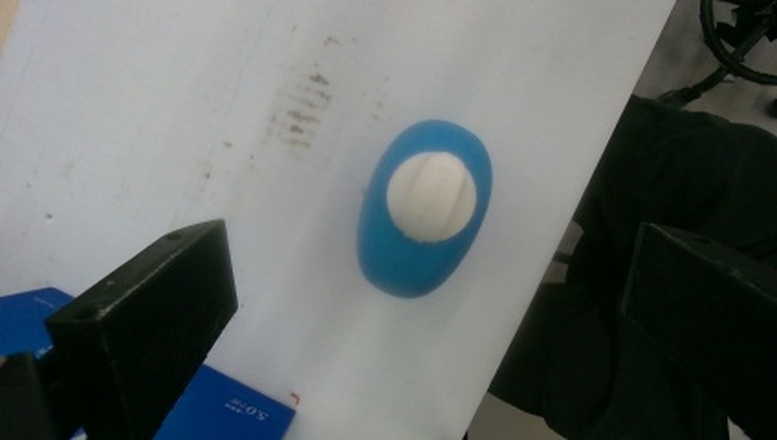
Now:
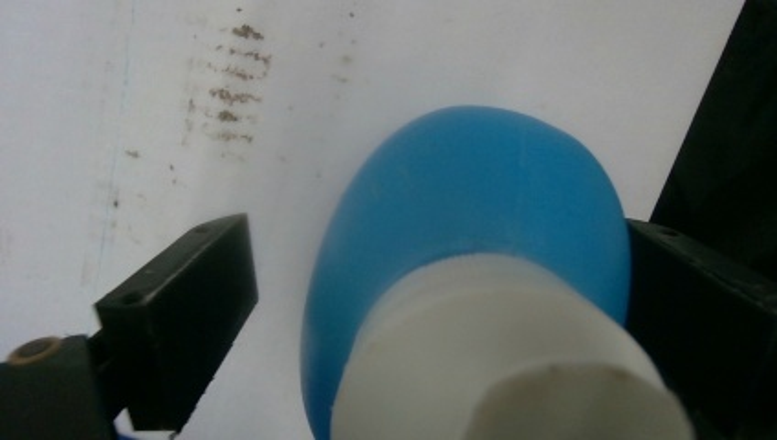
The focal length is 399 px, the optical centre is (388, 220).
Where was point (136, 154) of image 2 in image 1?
[230, 145]
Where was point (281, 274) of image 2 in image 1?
[312, 239]
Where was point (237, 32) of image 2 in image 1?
[312, 78]
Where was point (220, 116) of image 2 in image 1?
[291, 128]
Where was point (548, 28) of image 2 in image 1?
[507, 103]
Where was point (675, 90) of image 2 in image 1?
[583, 152]
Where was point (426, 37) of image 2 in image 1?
[431, 98]
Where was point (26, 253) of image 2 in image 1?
[136, 202]
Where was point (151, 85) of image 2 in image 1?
[250, 102]
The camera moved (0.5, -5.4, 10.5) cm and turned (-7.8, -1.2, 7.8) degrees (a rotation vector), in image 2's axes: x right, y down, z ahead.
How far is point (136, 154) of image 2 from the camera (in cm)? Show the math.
In image 1: (230, 145)
Lens distortion: small
Corrected for the turn = (230, 145) rotated by (7.8, 1.2, -7.8) degrees = (222, 111)
Disparity in x = 222 - 136 = 86 px
Pixels from centre = 222 - 388 = -166 px
Depth = (focal length · move right - pixels from centre · move ahead) / disparity = (399 · 0.5 - (-166) · 10.5) / 86 = (199.5 - (-1743)) / 86 = 1942.5 / 86 = 22.6 cm
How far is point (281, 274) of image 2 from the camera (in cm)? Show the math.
In image 1: (312, 239)
Lens distortion: small
Corrected for the turn = (312, 239) rotated by (7.8, 1.2, -7.8) degrees = (320, 194)
Disparity in y = 194 - 274 = -80 px
Pixels from centre = 194 - 220 = -26 px
Depth = (focal length · move down - pixels from centre · move ahead) / disparity = (399 · (-5.4) - (-26) · 10.5) / (-80) = (-2154.6 - (-273)) / (-80) = -1881.6 / (-80) = 23.5 cm
